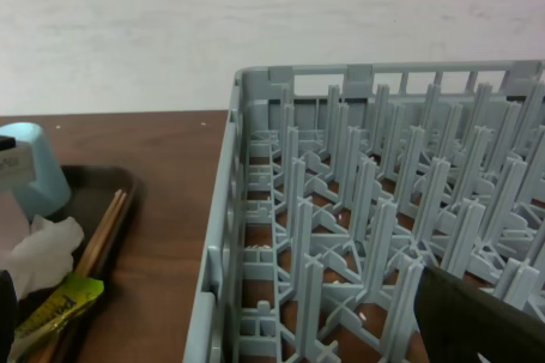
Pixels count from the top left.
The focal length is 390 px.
the light-blue cup located at (42, 197) lateral offset from the gripper axis:
18.0 cm to the left
forward distance from the fingertips along the gripper's axis to the light-blue cup located at (42, 197):
26.9 cm
